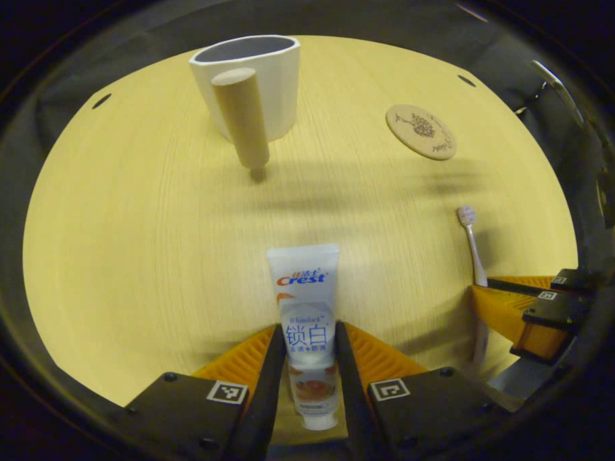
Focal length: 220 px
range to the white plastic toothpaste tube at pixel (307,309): 13.2 centimetres
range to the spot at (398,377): 7.1 centimetres
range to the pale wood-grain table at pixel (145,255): 14.9 centimetres
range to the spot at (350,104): 21.2 centimetres
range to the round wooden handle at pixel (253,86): 7.4 centimetres
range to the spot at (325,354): 11.9 centimetres
